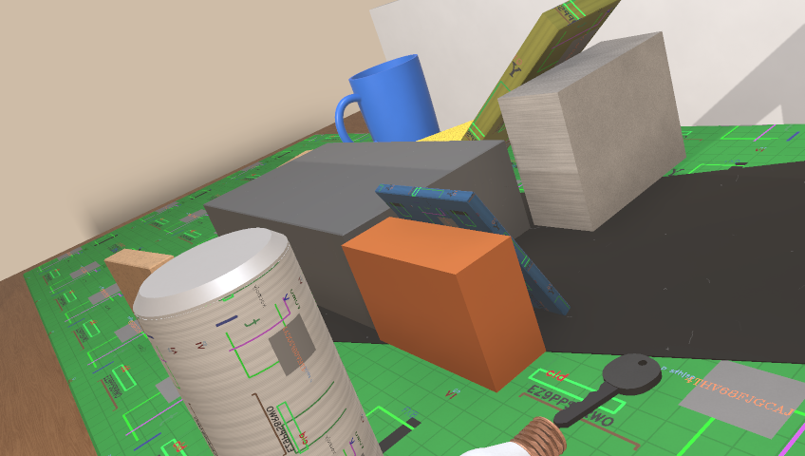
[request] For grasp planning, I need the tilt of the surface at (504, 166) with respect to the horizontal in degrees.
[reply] 90°
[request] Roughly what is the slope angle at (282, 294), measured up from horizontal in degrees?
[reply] 90°
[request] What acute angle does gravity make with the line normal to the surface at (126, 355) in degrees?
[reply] 0°
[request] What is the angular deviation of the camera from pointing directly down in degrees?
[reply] 70°
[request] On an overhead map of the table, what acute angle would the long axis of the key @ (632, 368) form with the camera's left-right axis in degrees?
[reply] 25°
